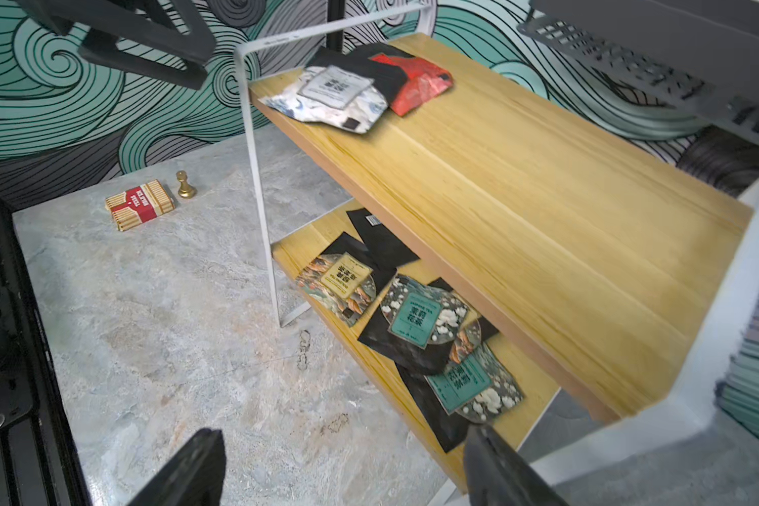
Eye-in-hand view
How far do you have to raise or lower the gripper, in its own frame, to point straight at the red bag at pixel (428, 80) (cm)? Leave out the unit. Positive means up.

8.0

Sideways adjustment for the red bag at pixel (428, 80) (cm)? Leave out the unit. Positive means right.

6.6

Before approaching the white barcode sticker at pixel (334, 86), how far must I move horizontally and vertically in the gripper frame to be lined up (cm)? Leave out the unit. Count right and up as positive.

(-0.5, 7.7)

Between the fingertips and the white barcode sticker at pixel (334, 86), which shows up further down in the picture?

the fingertips

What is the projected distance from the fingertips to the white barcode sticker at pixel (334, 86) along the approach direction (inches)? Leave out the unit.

7.9

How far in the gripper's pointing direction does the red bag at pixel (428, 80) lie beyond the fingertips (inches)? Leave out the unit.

8.8

